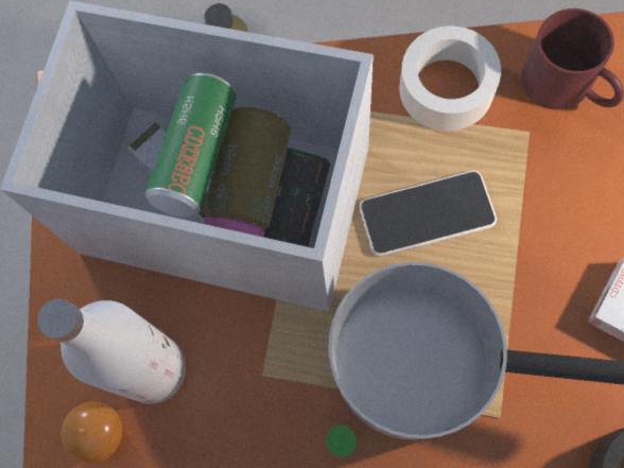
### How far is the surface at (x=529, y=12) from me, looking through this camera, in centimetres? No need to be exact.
Approximately 172 cm

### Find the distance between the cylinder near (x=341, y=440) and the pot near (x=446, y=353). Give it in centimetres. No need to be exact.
Approximately 15 cm

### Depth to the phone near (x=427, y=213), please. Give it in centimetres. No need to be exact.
Approximately 91 cm

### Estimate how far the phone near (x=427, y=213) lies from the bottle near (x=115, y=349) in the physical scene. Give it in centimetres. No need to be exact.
Approximately 40 cm

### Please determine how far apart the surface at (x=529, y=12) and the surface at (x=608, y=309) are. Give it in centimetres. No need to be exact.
Approximately 104 cm

